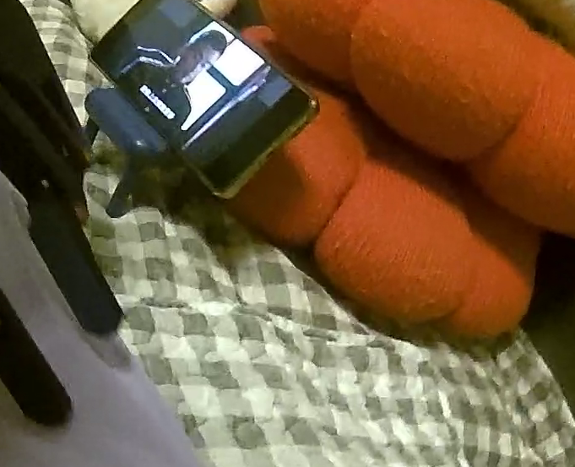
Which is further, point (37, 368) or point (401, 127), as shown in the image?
point (401, 127)

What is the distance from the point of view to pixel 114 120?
371mm

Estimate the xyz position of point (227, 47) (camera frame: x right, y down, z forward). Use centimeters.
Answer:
(-3.5, -11.5, 37.4)

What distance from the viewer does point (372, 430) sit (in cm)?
35.3

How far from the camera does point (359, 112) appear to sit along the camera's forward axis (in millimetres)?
466

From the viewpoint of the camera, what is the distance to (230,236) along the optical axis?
0.43m

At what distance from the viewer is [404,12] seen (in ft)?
1.28

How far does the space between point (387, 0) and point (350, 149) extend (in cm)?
10.8

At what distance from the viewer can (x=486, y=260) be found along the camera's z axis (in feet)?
1.48

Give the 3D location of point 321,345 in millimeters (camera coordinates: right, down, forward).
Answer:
(21, 68, 377)

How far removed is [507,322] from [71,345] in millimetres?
347

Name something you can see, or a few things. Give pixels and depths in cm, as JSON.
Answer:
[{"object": "red cushion", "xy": [453, 150], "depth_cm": 41.5}, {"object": "checked bed", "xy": [366, 427], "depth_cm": 35.2}, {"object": "phone", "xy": [206, 89], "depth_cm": 36.9}]

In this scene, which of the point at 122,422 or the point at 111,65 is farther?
the point at 111,65

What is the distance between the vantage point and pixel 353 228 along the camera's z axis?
418mm

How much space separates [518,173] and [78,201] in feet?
0.96

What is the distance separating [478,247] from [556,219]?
0.205 feet

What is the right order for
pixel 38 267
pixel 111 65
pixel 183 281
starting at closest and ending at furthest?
pixel 38 267 < pixel 183 281 < pixel 111 65

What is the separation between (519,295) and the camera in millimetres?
474
